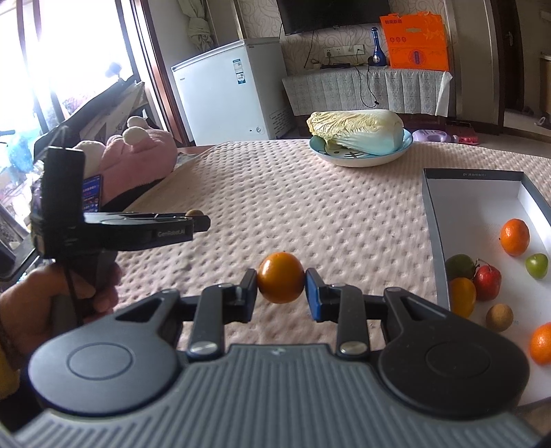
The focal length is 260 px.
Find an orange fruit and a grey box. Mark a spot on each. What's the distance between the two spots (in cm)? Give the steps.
Orange fruit: pixel (281, 282), depth: about 12.5 cm
Grey box: pixel (435, 220), depth: about 22.2 cm
Difference in the image plane: about 15.6 cm
Depth difference = 22.2 - 12.5 = 9.7 cm
Straight-line distance = sqrt(difference in the image plane^2 + depth difference^2) = sqrt(15.6^2 + 9.7^2) = 18.4 cm
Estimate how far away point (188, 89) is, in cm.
195.8
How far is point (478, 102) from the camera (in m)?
1.43
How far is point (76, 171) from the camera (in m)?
0.14
